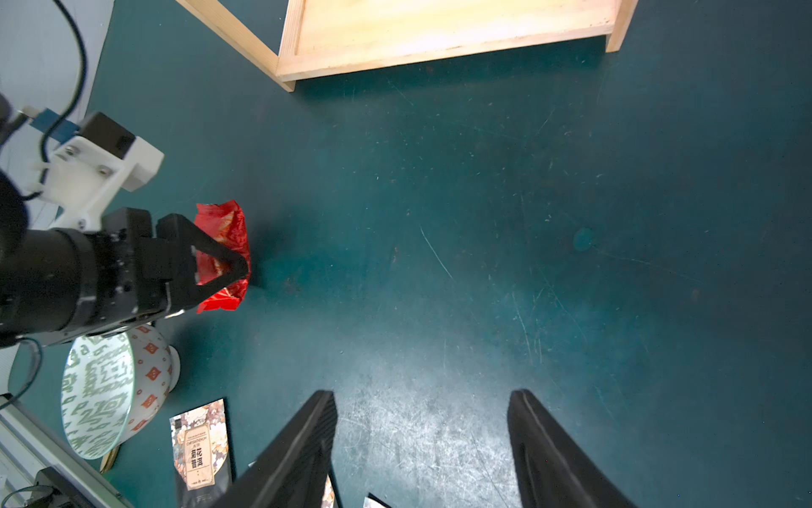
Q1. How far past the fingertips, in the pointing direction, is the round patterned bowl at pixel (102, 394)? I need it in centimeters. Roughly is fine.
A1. 14

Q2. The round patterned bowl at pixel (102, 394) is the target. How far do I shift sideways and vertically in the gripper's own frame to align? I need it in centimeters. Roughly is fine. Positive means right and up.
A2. (-33, -17)

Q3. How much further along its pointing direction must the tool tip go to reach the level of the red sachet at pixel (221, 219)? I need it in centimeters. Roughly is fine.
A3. 18

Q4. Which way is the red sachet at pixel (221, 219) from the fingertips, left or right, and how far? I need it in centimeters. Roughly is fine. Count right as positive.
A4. -18

